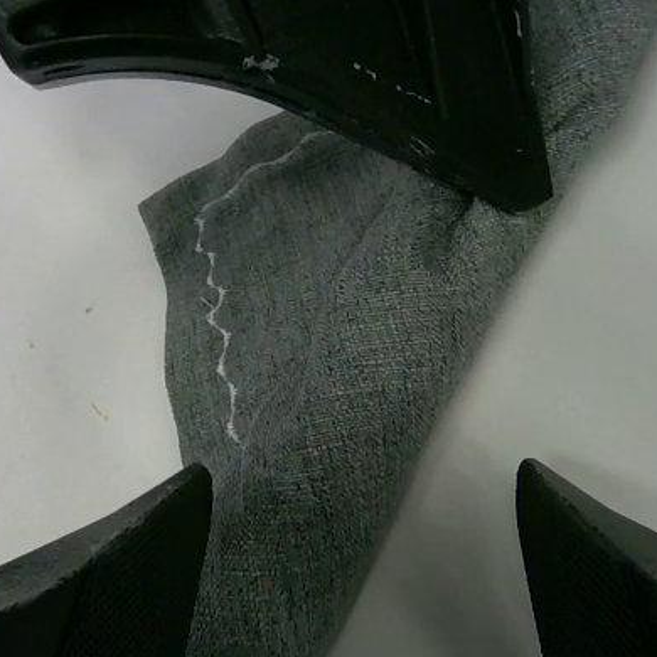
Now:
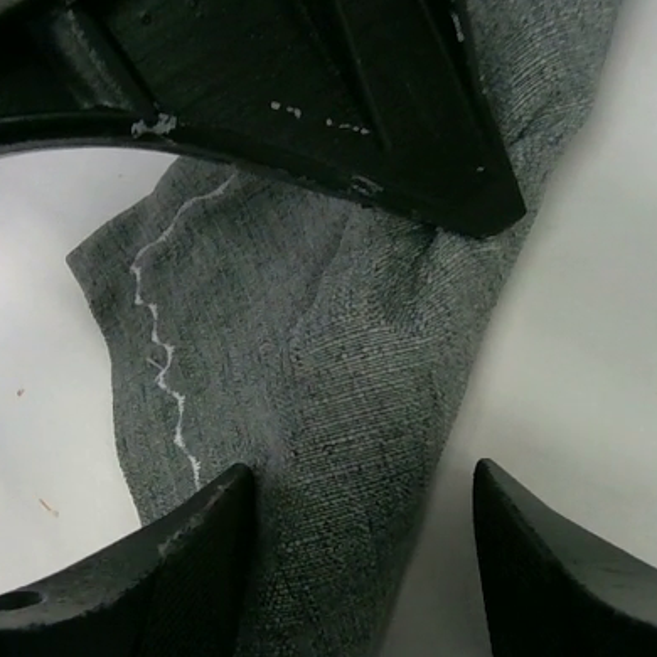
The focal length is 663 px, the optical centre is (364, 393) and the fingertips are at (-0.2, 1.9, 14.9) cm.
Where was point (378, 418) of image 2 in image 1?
[404, 348]
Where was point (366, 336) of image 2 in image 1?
[405, 275]
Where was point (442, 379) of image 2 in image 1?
[462, 325]
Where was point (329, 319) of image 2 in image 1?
[375, 258]
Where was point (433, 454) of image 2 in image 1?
[446, 390]
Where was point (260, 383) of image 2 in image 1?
[299, 324]
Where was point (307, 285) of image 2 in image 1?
[352, 245]
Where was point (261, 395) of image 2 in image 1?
[300, 333]
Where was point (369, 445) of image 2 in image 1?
[393, 370]
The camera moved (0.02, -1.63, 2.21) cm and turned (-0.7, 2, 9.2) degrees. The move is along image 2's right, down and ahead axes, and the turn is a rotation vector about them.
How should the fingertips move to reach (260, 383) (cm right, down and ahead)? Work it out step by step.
In image 1: (299, 324)
Lens distortion: small
With the camera's turn undone = (299, 324) rotated by (0.7, -2, -9.2) degrees = (265, 329)
Parallax in y = 329 - 383 = -54 px
Pixels from centre = 329 - 393 = -64 px
Depth = (focal length * move down - pixels from centre * move ahead) / parallax = (663 * (-1.63) - (-64) * 2.21) / (-54) = (-1080.69 - (-141.44)) / (-54) = -939.25 / (-54) = 17.4 cm
Right of the camera = (x - centre x) * depth / focal length = (260 - 364) * 17.4 / 663 = -2.7 cm
Down from the camera = (y - centre y) * depth / focal length = (383 - 393) * 17.4 / 663 = -0.3 cm
From the fingertips = (right, down, depth) - fingertips = (-2.7, -0.3, 17.4) - (-0.2, 1.9, 14.9) = (-2.5, -2.2, 2.5) cm
Is that point where the fingertips would close? no
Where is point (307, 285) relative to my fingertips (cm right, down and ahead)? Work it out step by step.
In image 1: (352, 245)
Lens distortion: small
With the camera's turn undone = (352, 245) rotated by (0.7, -2, -9.2) degrees = (305, 242)
Parallax in y = 242 - 285 = -43 px
Pixels from centre = 242 - 393 = -151 px
Depth = (focal length * move down - pixels from centre * move ahead) / parallax = (663 * (-1.63) - (-151) * 2.21) / (-43) = (-1080.69 - (-333.71)) / (-43) = -746.98 / (-43) = 17.4 cm
Right of the camera = (x - centre x) * depth / focal length = (307 - 364) * 17.4 / 663 = -1.5 cm
Down from the camera = (y - centre y) * depth / focal length = (285 - 393) * 17.4 / 663 = -2.8 cm
From the fingertips = (right, down, depth) - fingertips = (-1.5, -2.8, 17.4) - (-0.2, 1.9, 14.9) = (-1.3, -4.7, 2.5) cm
Is that point where the fingertips would close? no
